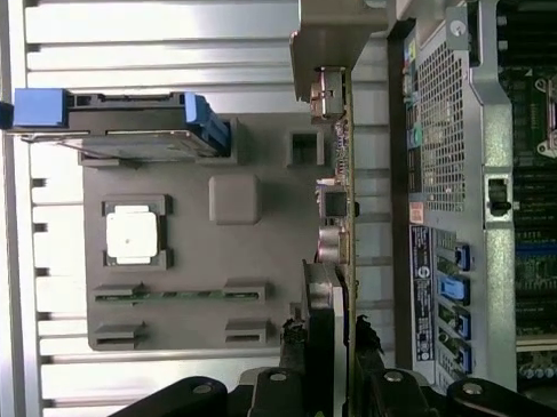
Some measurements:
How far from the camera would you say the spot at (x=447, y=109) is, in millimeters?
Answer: 286 millimeters
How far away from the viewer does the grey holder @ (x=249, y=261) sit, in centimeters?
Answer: 40.3 centimeters
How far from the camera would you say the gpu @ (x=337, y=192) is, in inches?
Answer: 5.8 inches
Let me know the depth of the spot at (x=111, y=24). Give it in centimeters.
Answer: 40.9 centimeters
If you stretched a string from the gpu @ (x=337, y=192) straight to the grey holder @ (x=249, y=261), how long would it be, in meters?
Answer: 0.265 meters
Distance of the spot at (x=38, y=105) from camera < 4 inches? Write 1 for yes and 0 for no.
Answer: 0
